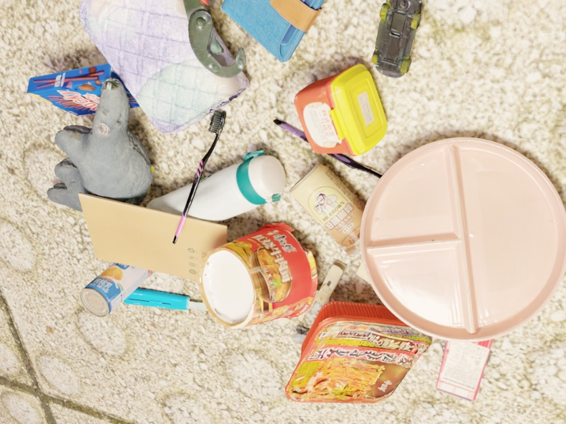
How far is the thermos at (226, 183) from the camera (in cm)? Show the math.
Edge pixels: (148, 208), (278, 160)
True size across the view ≈ 19.0 cm
Size in the image = √((278 − 148)² + (208 − 160)²) = 139 px
Focal length ≈ 620 px
Depth = focal length × true size ÷ size in the image = 620 × 19.0 ÷ 139 = 84.7 cm
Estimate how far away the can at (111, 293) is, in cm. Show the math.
Edge pixels: (88, 311), (139, 267)
True size across the view ≈ 10.3 cm
Size in the image = √((139 − 88)² + (311 − 267)²) = 67 px
Depth = focal length × true size ÷ size in the image = 620 × 10.3 ÷ 67 = 95.3 cm
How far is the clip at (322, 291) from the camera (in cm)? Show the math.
Edge pixels: (341, 262), (306, 326)
True size across the view ≈ 10.5 cm
Size in the image = √((341 − 306)² + (326 − 262)²) = 73 px
Depth = focal length × true size ÷ size in the image = 620 × 10.5 ÷ 73 = 89.2 cm
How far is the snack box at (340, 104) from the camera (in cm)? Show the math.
Edge pixels: (328, 76), (359, 155)
True size across the view ≈ 9.7 cm
Size in the image = √((359 − 328)² + (155 − 76)²) = 85 px
Depth = focal length × true size ÷ size in the image = 620 × 9.7 ÷ 85 = 70.8 cm
